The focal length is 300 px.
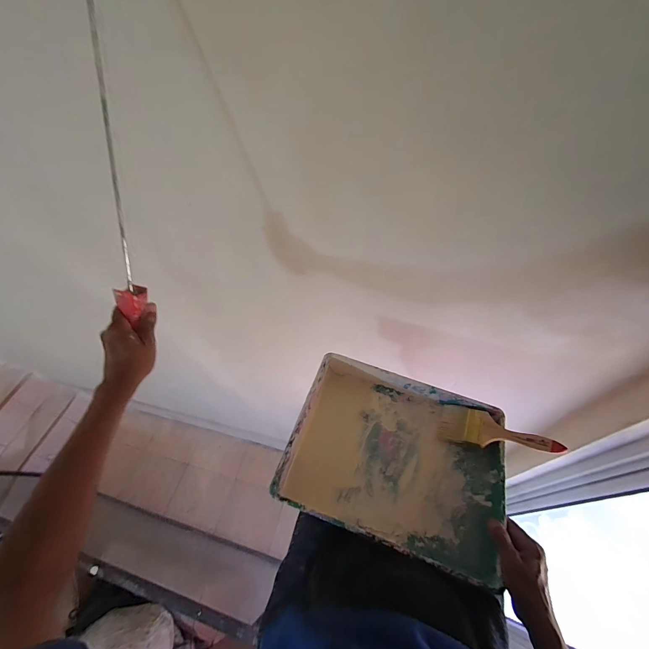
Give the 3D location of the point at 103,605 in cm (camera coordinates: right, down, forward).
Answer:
(-95.1, 121.0, 130.9)

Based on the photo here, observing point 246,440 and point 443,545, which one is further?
point 246,440

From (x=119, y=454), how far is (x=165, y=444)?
0.279 metres

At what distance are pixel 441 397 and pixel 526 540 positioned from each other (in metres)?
0.237

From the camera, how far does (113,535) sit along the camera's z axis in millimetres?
1687

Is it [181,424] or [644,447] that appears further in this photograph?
[181,424]

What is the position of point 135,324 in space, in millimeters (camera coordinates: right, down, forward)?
(-268, 0, 431)

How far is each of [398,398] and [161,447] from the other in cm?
210.2

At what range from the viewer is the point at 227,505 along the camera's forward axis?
200.9cm

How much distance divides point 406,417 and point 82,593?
1669 mm

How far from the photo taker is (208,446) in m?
2.154

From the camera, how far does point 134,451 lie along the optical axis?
2.078 meters

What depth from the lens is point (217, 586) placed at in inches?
61.33

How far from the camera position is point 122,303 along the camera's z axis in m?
0.421

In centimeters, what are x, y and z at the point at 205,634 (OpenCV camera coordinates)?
(-53.4, 139.5, 136.6)

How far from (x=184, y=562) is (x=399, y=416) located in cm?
185.0

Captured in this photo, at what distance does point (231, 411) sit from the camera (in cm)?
215.0

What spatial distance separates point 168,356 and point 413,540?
6.242 ft

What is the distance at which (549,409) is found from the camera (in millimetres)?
754

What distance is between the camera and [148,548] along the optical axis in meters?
1.709

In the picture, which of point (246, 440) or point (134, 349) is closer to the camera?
point (134, 349)

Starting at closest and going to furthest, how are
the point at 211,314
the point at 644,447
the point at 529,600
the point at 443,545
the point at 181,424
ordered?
the point at 529,600, the point at 443,545, the point at 644,447, the point at 211,314, the point at 181,424

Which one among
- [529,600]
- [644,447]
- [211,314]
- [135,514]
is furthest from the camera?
[135,514]
